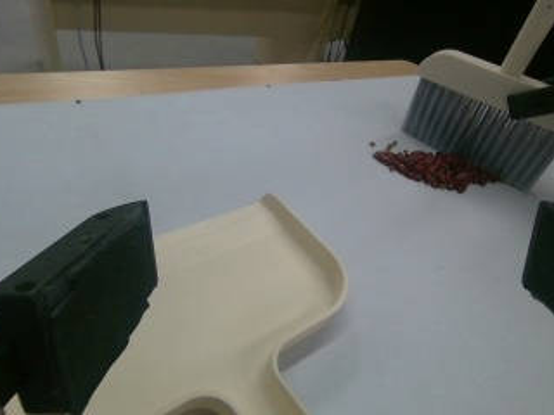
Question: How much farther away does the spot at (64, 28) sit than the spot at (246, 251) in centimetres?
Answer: Around 107.9 cm.

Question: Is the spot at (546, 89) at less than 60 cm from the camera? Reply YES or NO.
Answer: YES.

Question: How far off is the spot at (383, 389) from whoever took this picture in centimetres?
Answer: Around 18.7 cm.

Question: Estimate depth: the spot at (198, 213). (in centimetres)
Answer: Around 25.8 cm.

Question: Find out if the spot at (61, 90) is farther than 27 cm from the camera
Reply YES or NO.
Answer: YES.

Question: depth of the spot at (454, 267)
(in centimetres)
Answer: Around 26.6 cm.

